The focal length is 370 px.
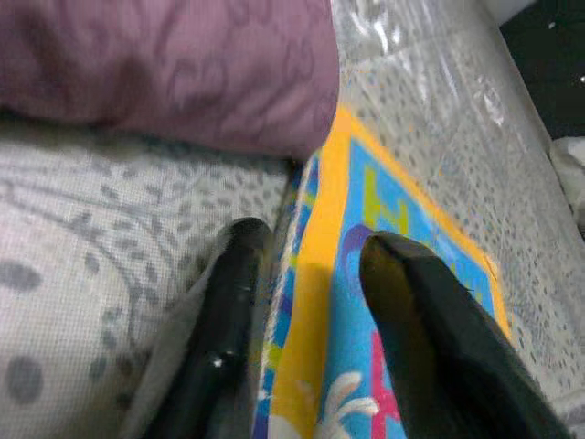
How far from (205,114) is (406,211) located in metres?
0.144

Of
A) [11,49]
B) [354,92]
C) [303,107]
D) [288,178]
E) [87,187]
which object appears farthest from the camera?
[354,92]

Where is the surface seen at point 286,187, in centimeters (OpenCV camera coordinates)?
(-0.4, -1.3, 14.9)

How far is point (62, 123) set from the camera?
93mm

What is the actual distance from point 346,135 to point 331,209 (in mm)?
58

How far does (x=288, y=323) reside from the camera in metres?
0.112

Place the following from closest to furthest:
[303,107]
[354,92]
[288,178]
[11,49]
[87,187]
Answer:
[11,49] → [87,187] → [303,107] → [288,178] → [354,92]

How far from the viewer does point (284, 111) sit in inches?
4.64

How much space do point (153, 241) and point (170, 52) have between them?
48 millimetres

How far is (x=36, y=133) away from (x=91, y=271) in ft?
0.117

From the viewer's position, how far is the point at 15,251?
0.077 metres

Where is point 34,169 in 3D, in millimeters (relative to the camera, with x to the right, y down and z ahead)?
(-61, -12, 85)

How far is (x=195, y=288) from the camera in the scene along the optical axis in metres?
0.082

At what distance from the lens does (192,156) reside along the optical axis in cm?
12.0

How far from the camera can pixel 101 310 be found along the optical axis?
0.277ft

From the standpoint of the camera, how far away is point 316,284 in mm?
127

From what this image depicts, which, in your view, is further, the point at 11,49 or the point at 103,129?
the point at 103,129

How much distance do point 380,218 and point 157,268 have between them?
114 mm

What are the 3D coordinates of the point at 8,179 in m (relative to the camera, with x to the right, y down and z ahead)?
(-0.063, -0.009, 0.081)

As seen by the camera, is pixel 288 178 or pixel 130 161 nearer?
pixel 130 161

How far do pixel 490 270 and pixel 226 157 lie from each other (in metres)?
0.261

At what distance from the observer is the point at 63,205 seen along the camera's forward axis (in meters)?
0.088
